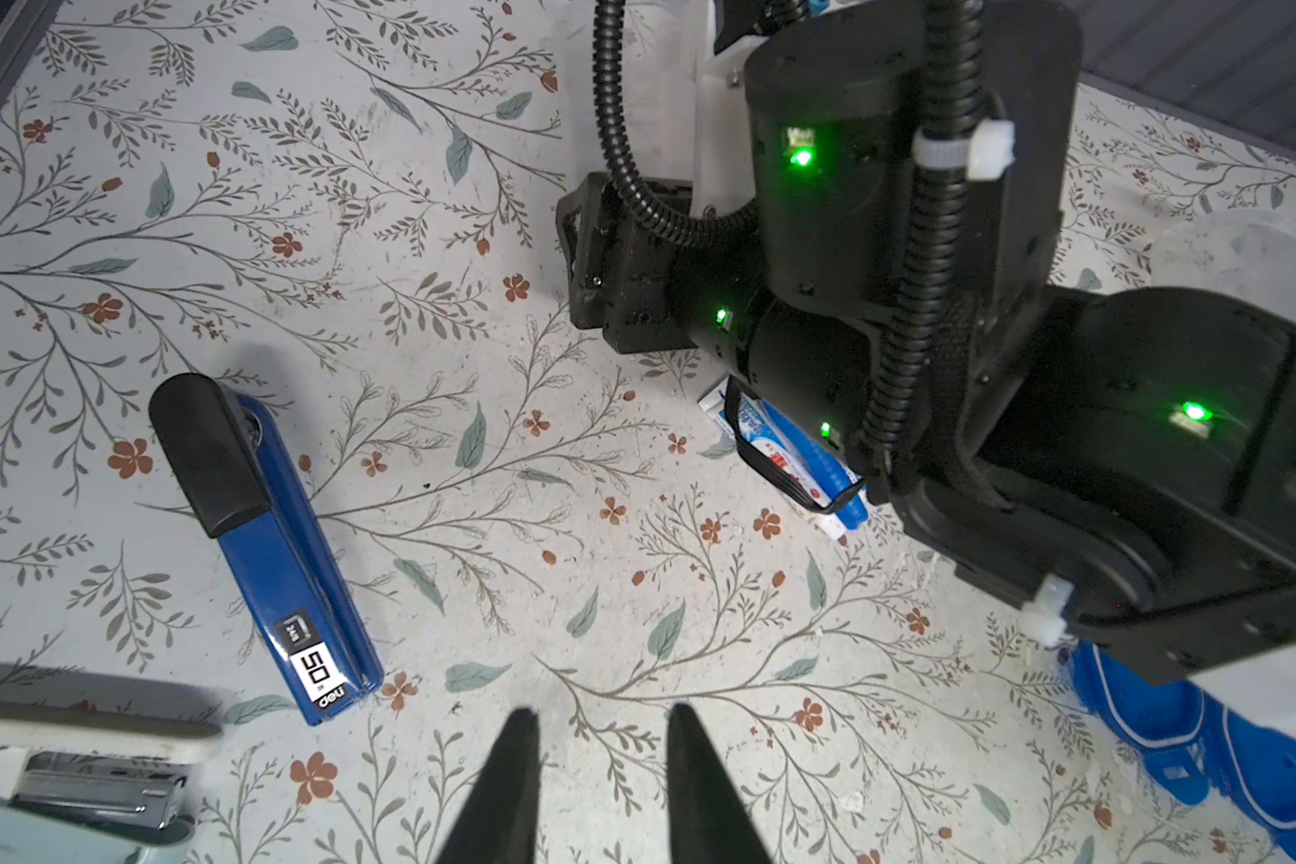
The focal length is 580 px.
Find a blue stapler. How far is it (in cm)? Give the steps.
Location: (219, 438)
Edges: (189, 373), (349, 704)
Size in pixels = sqrt((349 - 189)**2 + (704 - 373)**2) = 368 px
Physical size ~ 14.4 cm
Distance from the camera = focal length * physical size / size in pixels = 580 * 14.4 / 368 = 22.7 cm
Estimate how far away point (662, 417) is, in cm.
34.2
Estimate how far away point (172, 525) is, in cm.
27.1
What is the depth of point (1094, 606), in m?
0.125
